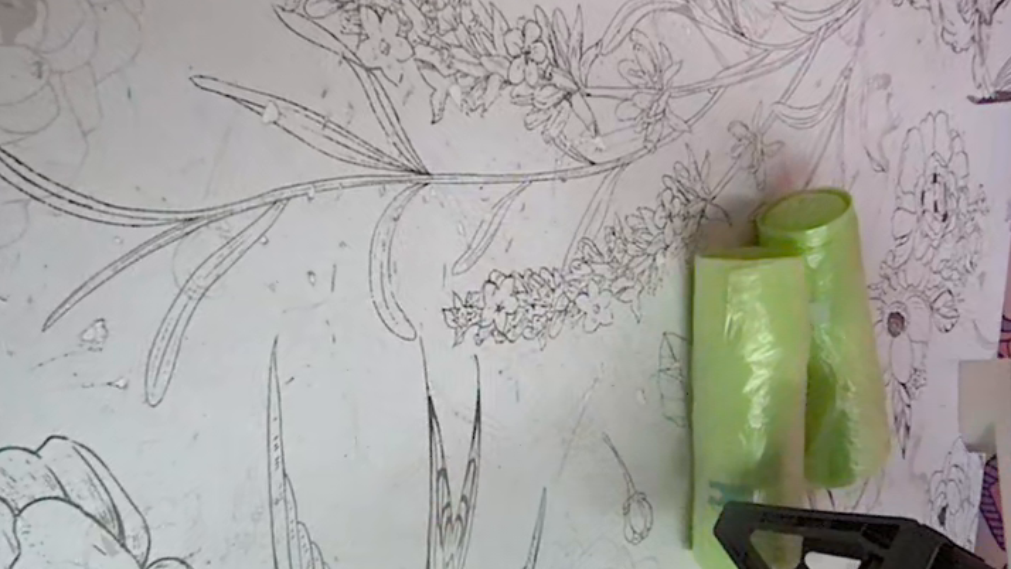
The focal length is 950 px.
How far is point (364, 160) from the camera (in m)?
0.299
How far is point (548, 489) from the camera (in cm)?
37.1
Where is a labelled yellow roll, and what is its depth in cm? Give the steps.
Location: (804, 228)
Edge pixels: (799, 193), (859, 481)
Apparent span = √((859 - 799)² + (481 - 193)²) = 294 px
Actual span ≈ 13.8 cm
Distance = focal length · actual span / apparent span = 950 · 13.8 / 294 = 44.6 cm
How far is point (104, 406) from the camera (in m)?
0.250
